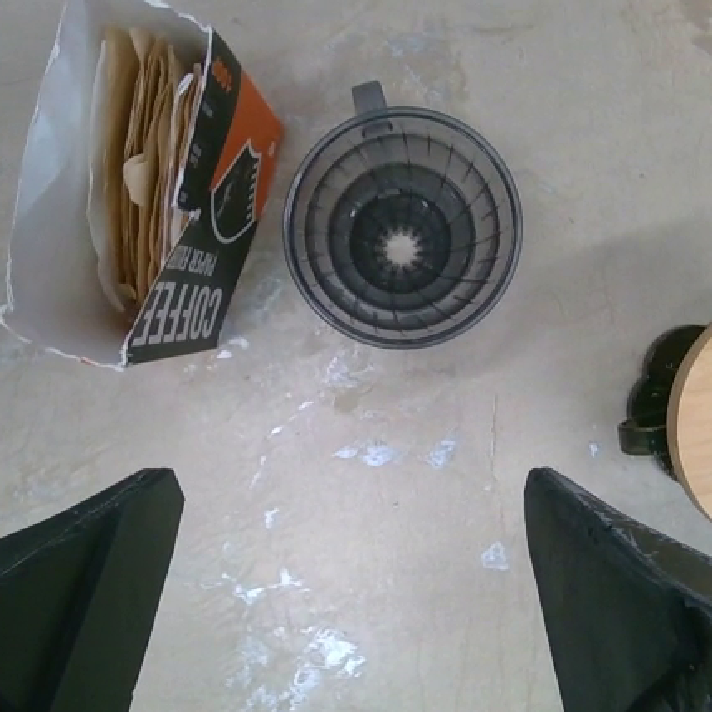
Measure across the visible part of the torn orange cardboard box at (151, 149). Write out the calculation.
True size: about 13.5 cm
Endpoints: (93, 362), (189, 15)
Apparent size = sqrt((189 - 93)^2 + (362 - 15)^2) = 360 px
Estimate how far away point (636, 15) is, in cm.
35.4
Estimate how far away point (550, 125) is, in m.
0.360
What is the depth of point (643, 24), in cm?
35.5
